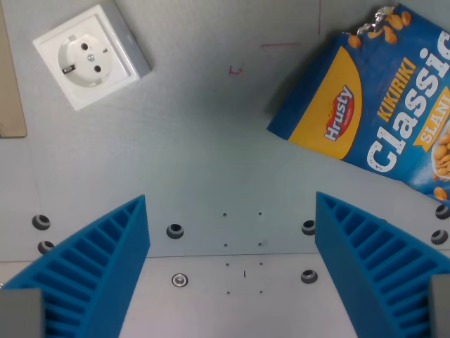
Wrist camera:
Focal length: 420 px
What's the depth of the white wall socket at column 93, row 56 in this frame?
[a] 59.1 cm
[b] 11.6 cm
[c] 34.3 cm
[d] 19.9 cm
c
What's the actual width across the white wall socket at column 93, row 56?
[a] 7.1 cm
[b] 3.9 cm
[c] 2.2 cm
a
